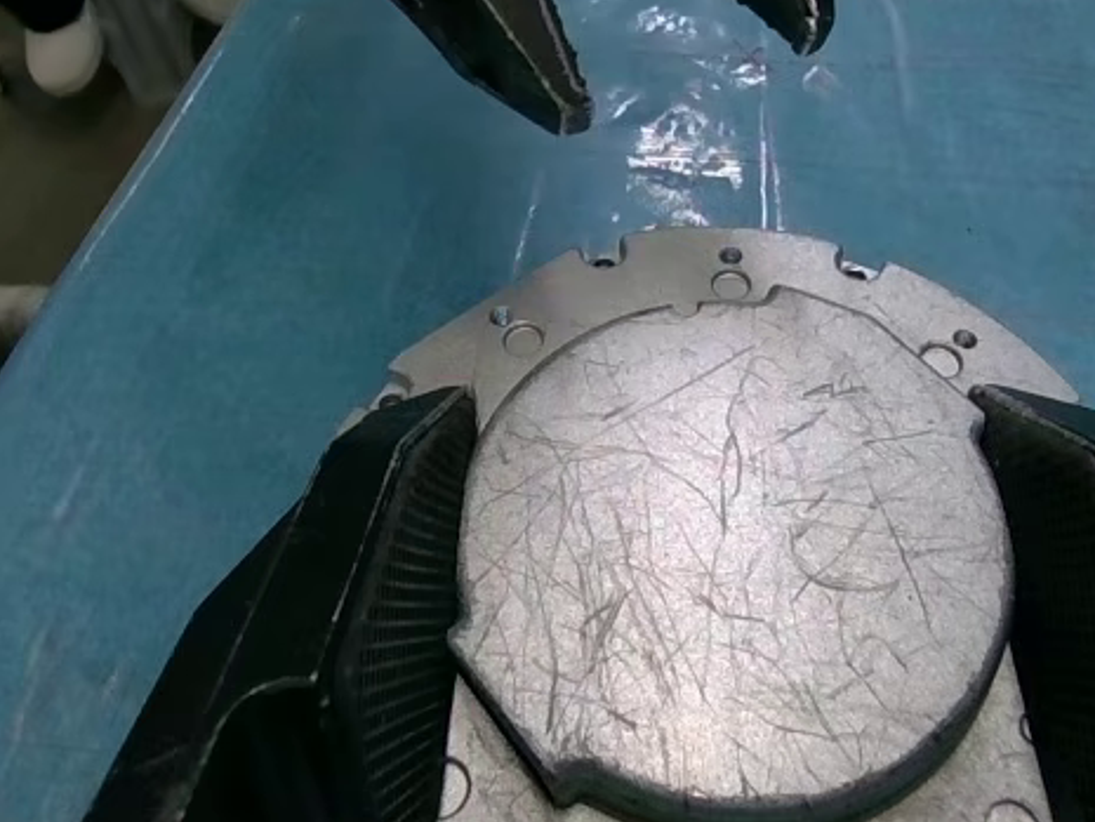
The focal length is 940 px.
The distance between the lens and the scratched round lid is 8.3 centimetres.
From the image, the width of the scratched round lid is estimated at 5.0 centimetres.
